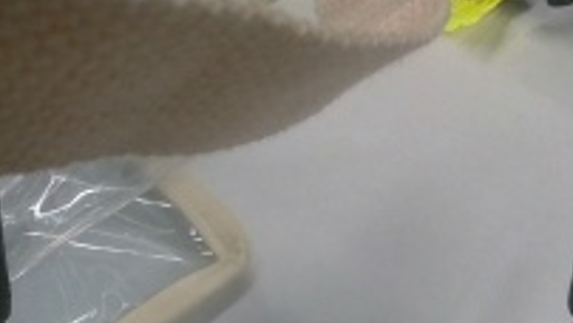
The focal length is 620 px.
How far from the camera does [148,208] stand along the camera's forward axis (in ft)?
0.593

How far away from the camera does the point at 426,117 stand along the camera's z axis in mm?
255

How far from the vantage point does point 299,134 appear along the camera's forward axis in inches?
9.09

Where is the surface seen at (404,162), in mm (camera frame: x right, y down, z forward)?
(42, 1, 232)

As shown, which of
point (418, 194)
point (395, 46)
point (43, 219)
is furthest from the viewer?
point (418, 194)

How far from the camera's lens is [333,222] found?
0.665ft

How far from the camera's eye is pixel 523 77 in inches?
11.59

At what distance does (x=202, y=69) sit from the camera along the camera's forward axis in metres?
0.054

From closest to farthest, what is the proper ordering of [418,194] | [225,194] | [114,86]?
1. [114,86]
2. [225,194]
3. [418,194]

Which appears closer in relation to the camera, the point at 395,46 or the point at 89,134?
the point at 89,134

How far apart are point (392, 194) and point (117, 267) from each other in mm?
100

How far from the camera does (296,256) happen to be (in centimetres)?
18.9

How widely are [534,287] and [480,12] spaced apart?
17.0 cm

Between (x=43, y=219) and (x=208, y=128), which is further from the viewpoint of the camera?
(x=43, y=219)

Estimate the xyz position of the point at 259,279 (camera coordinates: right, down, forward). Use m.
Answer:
(-0.008, 0.034, 0.180)

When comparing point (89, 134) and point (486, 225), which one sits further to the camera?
point (486, 225)

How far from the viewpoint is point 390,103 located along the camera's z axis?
0.844 feet

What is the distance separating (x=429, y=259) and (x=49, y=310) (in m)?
0.116

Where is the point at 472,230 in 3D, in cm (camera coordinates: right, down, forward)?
(6.2, 2.3, 21.4)

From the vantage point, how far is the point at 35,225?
16.9 cm

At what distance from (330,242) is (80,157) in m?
0.144

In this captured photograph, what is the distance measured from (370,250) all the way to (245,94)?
5.57 inches

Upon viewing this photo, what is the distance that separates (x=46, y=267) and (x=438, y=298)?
0.375 ft
